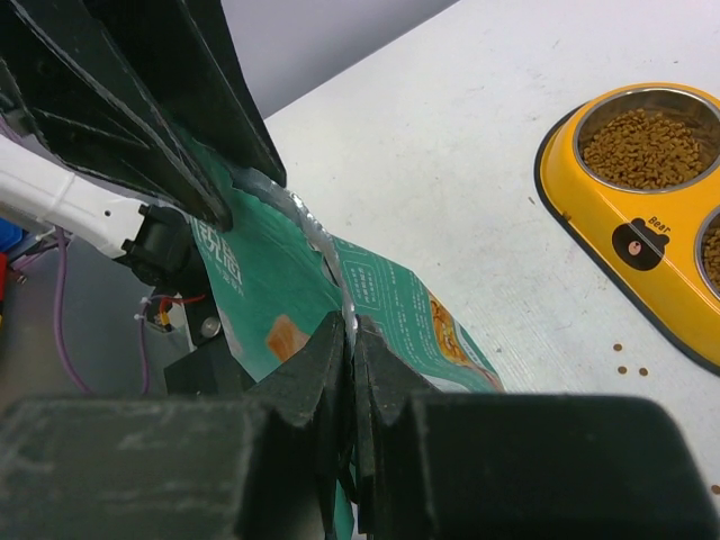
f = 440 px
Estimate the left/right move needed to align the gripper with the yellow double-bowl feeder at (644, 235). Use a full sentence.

The off-center distance of the yellow double-bowl feeder at (644, 235) from the gripper centerline is 27.5 cm to the right.

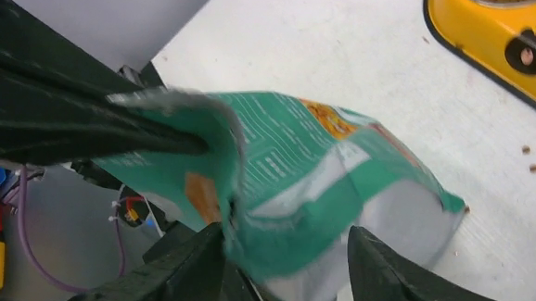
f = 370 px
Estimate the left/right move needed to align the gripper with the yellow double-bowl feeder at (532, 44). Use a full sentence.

The off-center distance of the yellow double-bowl feeder at (532, 44) from the gripper centerline is 24.7 cm to the right.

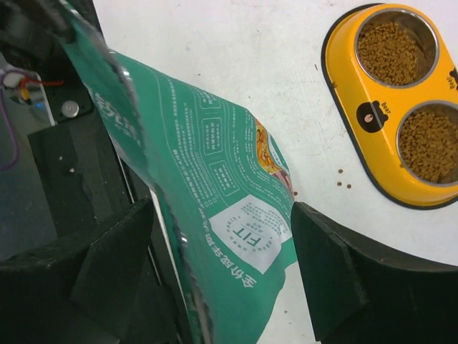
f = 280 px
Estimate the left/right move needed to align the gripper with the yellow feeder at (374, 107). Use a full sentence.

The off-center distance of the yellow feeder at (374, 107) from the gripper centerline is 23.9 cm to the right.

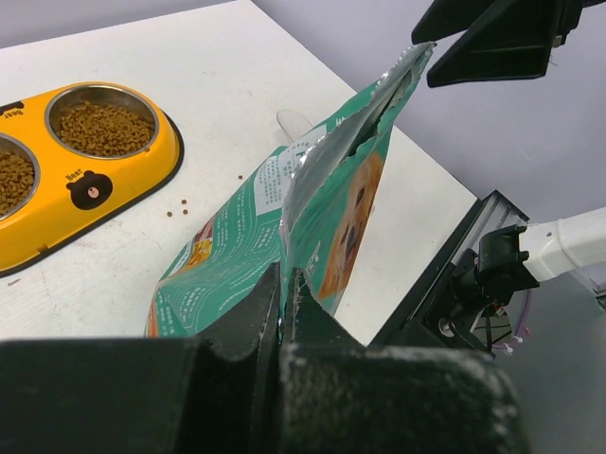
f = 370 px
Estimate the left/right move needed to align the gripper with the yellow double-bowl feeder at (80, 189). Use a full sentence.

The off-center distance of the yellow double-bowl feeder at (80, 189) from the gripper centerline is 26.3 cm to the left.

